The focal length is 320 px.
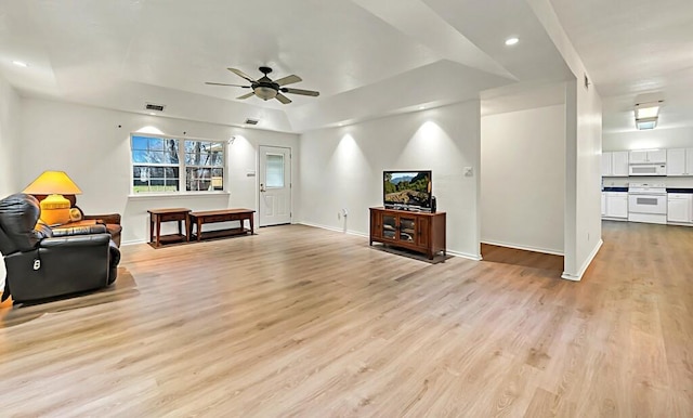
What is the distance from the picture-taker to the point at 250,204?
785 cm

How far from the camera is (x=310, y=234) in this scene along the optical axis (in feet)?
23.5

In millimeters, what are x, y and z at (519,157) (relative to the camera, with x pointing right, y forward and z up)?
(3055, 5707, 910)

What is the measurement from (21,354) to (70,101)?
15.6 feet

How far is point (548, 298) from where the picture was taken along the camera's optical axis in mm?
3346

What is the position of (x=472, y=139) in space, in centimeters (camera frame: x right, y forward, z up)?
(194, 496, 107)

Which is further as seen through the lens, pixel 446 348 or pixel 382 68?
pixel 382 68

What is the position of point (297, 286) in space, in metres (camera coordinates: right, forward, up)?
(-0.57, 3.71, -0.89)

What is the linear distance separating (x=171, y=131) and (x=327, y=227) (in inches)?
155

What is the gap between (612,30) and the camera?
10.0ft

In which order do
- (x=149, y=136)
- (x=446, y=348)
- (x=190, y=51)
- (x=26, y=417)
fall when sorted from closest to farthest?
(x=26, y=417) → (x=446, y=348) → (x=190, y=51) → (x=149, y=136)

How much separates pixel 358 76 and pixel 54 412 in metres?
4.79

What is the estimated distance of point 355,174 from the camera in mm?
7078

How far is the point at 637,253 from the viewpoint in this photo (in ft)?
17.2

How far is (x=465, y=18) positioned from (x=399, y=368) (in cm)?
255

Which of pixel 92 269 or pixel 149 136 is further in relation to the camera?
pixel 149 136

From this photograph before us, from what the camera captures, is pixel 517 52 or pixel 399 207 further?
pixel 399 207

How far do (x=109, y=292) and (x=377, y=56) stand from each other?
4.13 meters

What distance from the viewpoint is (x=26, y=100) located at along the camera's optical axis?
5051 mm

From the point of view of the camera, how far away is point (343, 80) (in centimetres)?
515

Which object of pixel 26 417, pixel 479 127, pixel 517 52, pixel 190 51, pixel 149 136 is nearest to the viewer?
pixel 26 417

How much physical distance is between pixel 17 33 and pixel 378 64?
3666mm

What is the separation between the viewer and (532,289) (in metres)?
3.60
